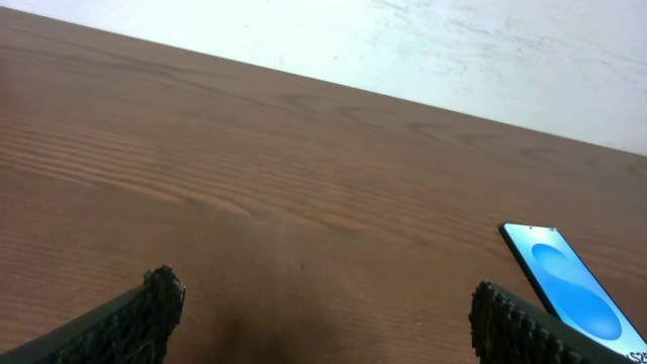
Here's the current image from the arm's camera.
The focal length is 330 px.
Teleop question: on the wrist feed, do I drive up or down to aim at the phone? down
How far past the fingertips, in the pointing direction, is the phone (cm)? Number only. 15.1
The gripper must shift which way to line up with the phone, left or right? right
